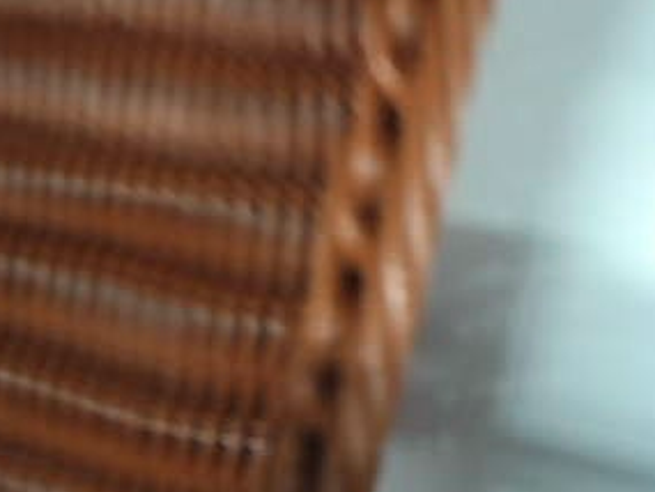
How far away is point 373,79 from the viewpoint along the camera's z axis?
0.144 m

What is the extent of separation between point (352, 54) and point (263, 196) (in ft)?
0.103

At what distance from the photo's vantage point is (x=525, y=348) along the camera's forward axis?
18.5 centimetres

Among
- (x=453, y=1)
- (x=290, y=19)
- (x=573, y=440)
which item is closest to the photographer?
(x=453, y=1)

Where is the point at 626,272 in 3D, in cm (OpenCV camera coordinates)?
(5.2, 0.5, 18.0)

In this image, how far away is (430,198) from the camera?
0.141 meters

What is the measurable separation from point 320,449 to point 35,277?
102 mm

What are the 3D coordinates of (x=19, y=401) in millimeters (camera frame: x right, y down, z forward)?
(-64, 32, 213)

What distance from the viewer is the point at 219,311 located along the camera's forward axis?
0.199 meters

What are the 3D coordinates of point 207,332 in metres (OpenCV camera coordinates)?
(-0.023, 0.017, 0.199)

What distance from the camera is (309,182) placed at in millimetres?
196

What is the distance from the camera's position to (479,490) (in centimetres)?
18.3

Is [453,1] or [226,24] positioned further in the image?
[226,24]

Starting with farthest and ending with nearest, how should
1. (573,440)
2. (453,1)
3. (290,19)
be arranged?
(290,19)
(573,440)
(453,1)

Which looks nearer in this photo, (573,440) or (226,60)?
(573,440)

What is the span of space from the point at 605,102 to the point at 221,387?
8.7 centimetres

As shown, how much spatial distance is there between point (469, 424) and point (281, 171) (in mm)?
59

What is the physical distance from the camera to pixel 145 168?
21.1cm

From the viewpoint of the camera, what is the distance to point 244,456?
7.53 inches

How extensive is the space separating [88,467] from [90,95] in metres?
0.077

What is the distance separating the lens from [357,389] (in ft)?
0.451

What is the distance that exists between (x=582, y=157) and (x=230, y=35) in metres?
0.073
